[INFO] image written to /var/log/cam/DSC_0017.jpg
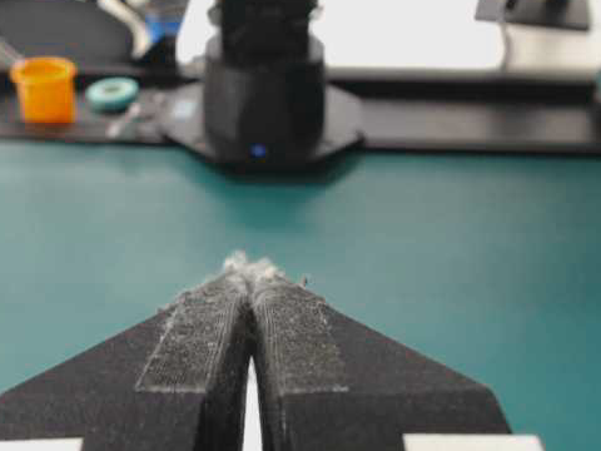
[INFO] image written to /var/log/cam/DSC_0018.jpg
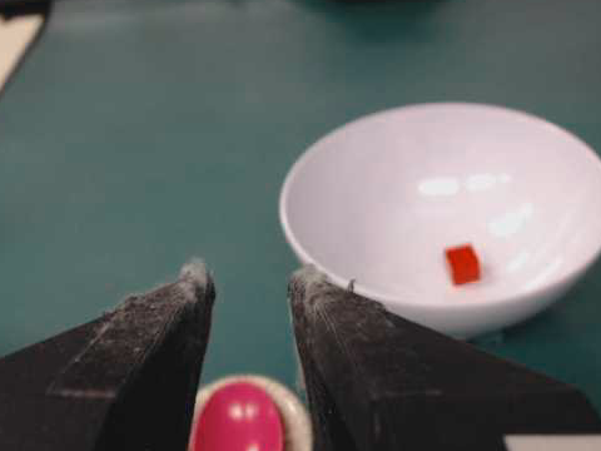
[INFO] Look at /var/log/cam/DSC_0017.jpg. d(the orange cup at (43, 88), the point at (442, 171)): 417 mm
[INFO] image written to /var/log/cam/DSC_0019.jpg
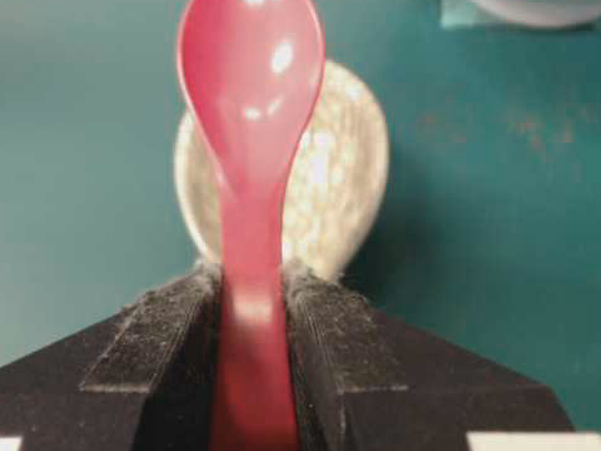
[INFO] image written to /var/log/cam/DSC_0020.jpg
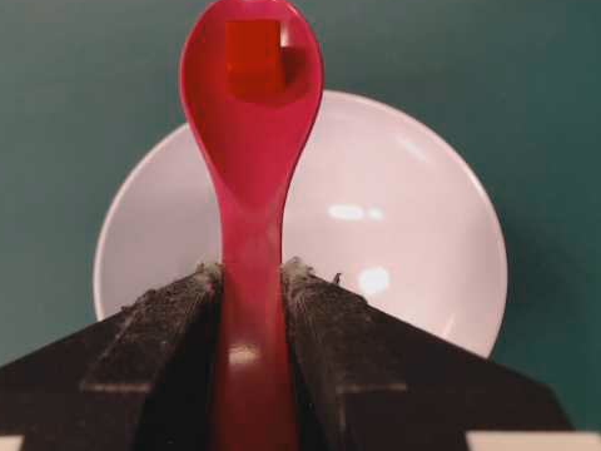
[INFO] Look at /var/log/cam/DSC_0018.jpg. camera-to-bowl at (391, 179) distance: 458 mm
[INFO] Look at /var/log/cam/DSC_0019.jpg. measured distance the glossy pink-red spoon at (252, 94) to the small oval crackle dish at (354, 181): 89 mm
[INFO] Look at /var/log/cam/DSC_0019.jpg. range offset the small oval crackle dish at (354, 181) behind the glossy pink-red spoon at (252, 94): 84 mm
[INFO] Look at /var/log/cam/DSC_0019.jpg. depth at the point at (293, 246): 248 mm
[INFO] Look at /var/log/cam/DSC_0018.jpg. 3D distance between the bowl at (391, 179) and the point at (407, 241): 36 mm
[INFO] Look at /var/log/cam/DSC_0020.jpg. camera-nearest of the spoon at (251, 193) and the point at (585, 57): The spoon at (251, 193)
